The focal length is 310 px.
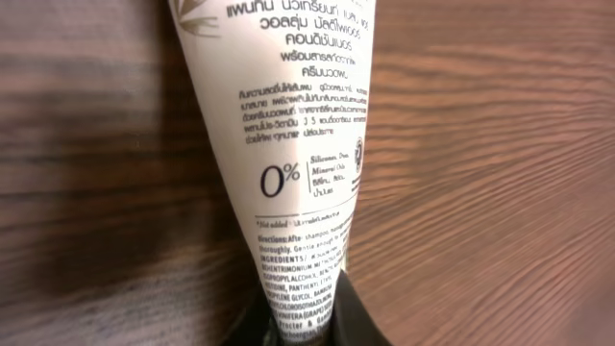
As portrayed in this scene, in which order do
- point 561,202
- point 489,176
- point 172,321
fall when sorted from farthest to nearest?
point 561,202, point 489,176, point 172,321

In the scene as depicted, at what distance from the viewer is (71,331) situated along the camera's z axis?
9.5 centimetres

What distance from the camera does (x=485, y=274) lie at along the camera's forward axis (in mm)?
224

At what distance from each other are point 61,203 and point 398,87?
0.145 m

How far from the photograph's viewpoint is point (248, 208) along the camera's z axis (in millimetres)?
68

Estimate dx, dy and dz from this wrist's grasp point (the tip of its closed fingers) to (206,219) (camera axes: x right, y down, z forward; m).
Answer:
(-0.035, -0.017, 0.018)

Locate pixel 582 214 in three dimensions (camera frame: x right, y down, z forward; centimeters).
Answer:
(28.5, 4.4, 31.6)

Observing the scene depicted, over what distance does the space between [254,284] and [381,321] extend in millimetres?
85

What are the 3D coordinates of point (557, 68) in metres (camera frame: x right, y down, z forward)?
(0.204, -0.083, 0.249)

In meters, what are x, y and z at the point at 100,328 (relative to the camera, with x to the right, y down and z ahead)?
(-0.065, 0.050, 0.099)

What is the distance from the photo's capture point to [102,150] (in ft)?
0.307

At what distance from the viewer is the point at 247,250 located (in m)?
0.123

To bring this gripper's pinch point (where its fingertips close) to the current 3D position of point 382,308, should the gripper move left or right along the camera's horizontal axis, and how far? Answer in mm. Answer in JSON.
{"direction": "right", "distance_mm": 43}

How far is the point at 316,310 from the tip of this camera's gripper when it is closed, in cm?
2.7

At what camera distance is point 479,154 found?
20.3cm

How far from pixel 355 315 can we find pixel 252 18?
6.4cm

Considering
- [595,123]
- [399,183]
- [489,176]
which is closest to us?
[399,183]

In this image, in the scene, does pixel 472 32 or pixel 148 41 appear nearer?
pixel 148 41

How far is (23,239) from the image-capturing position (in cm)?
8.6

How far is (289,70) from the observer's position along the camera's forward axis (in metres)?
0.063

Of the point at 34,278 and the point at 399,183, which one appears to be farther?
the point at 399,183

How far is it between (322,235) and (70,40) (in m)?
0.088

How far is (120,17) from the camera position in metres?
0.092

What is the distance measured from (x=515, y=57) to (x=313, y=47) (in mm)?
214

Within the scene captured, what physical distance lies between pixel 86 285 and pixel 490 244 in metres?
0.240

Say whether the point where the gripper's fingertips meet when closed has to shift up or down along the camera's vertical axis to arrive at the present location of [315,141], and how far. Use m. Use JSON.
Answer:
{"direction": "up", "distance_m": 0.041}
